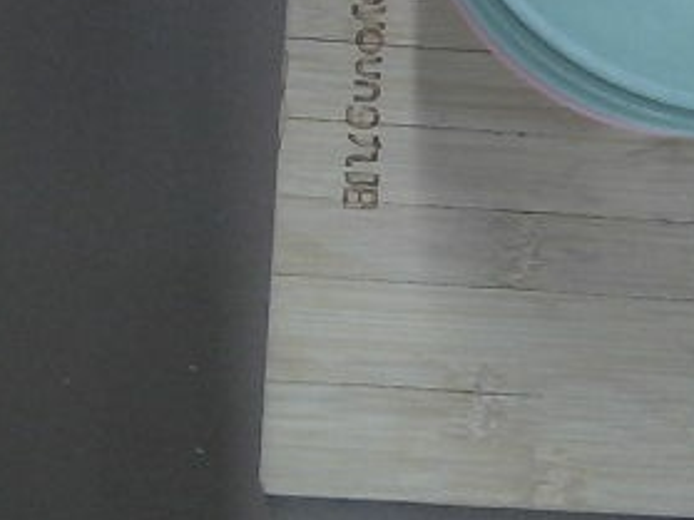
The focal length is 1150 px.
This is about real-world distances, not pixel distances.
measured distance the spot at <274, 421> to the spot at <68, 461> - 0.065 meters
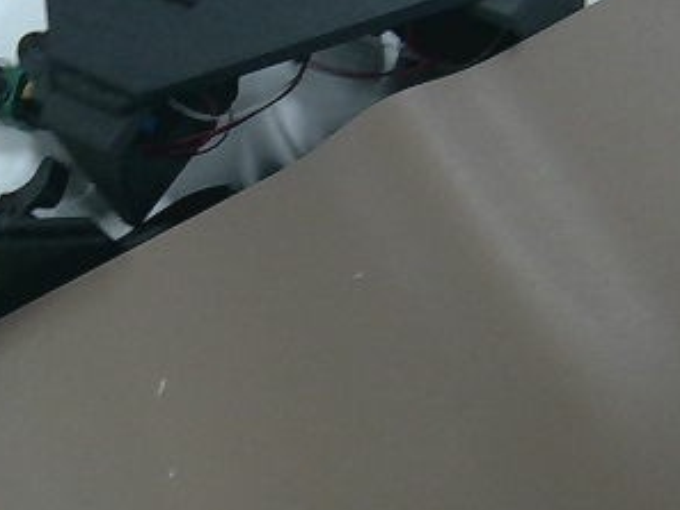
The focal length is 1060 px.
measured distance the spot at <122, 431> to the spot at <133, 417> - 0.008 meters
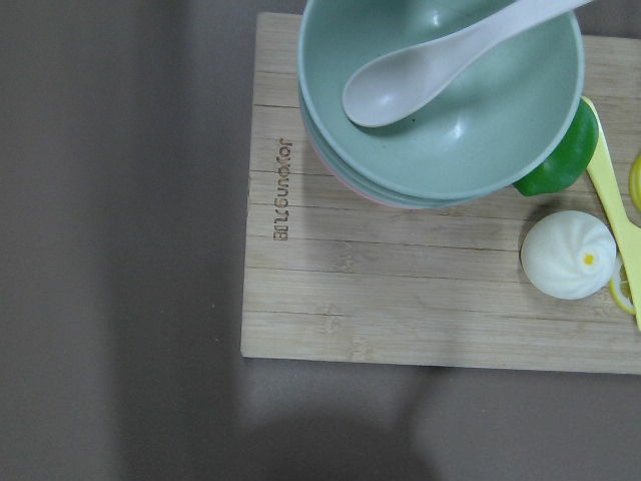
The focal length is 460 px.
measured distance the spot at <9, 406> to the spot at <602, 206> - 0.451 meters
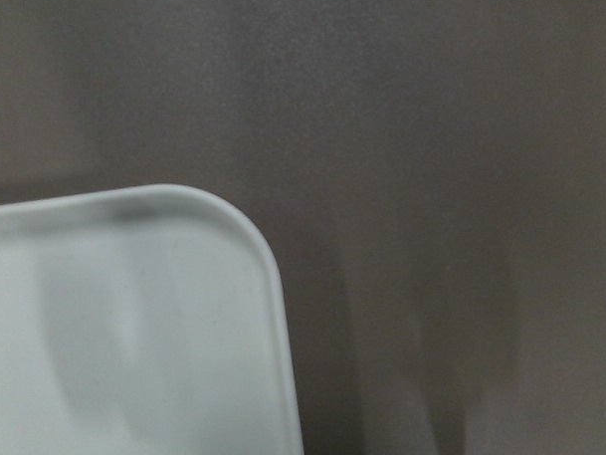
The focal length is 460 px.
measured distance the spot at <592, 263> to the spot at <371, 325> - 0.076 meters
